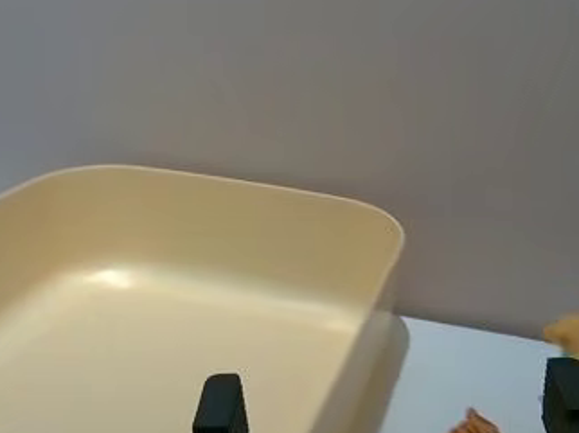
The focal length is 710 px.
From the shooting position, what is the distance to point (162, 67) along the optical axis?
1.581 feet

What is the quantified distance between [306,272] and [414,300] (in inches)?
3.11

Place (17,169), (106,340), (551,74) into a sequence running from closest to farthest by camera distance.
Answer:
1. (551,74)
2. (106,340)
3. (17,169)

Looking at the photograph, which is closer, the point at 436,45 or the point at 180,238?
the point at 436,45

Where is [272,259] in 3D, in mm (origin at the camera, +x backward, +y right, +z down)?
(-473, -10, 29)

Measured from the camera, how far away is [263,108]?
18.48 inches

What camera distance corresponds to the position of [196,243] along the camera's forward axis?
0.490 m

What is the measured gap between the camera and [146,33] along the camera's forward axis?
476 mm

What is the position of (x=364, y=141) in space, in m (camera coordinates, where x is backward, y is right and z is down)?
(-0.455, 0.048, -0.049)

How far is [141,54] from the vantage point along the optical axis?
1.587 feet

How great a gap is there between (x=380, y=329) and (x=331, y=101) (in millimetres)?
152

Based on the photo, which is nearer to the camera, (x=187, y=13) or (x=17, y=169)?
(x=187, y=13)

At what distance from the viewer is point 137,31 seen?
0.478 m

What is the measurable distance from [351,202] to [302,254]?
5.1 cm

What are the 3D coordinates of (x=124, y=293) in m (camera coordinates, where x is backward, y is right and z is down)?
(-0.497, -0.110, 0.053)

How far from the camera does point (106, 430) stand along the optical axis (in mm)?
386

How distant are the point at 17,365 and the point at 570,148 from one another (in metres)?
0.352

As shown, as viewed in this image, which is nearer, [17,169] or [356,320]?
[356,320]

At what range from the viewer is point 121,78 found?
495mm

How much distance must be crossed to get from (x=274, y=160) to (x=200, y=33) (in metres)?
0.093

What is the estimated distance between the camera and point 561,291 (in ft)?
1.465

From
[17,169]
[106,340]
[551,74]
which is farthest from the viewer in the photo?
[17,169]

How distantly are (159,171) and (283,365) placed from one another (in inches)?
6.03
